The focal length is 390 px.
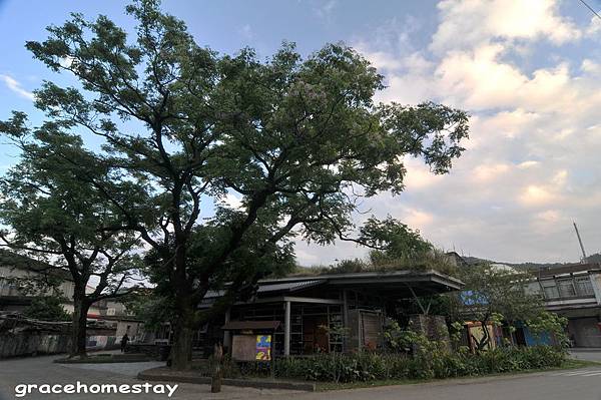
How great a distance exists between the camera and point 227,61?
12.4 metres

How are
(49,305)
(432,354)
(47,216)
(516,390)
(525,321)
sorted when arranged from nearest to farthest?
(516,390)
(432,354)
(47,216)
(525,321)
(49,305)

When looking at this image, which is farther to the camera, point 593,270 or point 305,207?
point 593,270

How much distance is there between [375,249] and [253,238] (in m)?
5.20

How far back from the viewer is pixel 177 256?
17.0 metres

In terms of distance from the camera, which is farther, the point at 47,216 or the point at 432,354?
the point at 47,216

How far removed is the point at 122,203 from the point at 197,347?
11636 mm

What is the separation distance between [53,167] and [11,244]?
35.4 feet

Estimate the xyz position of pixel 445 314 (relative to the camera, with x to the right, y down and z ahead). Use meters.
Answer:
(8.00, 6.31, 21.52)

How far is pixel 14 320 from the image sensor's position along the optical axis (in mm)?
25438

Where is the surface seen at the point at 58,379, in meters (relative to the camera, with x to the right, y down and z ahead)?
(-8.71, 6.45, 14.01)

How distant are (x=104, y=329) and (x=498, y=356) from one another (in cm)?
4004

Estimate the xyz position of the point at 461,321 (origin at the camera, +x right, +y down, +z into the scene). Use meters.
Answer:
(8.58, 6.47, 20.77)

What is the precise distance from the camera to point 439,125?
45.8 feet

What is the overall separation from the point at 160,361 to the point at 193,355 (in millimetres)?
2386

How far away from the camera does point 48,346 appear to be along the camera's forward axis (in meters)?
30.2

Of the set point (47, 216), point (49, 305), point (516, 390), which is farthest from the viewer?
point (49, 305)

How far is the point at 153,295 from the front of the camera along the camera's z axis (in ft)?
68.1

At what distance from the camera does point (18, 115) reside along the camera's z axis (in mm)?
15031

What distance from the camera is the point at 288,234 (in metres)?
17.9

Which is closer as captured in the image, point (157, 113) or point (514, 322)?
point (157, 113)

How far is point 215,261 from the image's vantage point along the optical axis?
16.4 m

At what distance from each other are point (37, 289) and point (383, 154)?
29.9 metres
